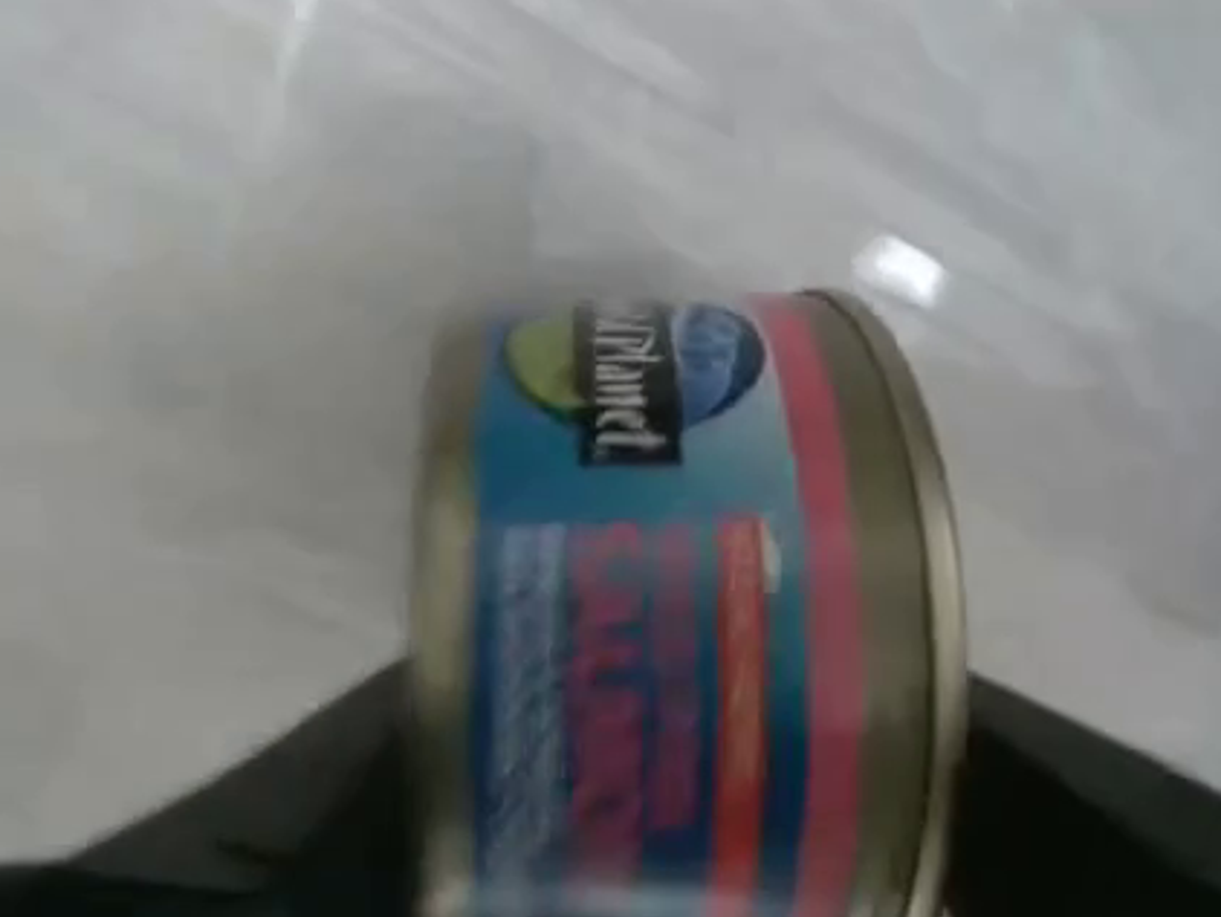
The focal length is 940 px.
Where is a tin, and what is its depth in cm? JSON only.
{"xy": [681, 658], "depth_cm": 7.7}
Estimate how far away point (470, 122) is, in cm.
13.2
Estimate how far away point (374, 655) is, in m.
0.156
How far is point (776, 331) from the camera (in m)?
0.095
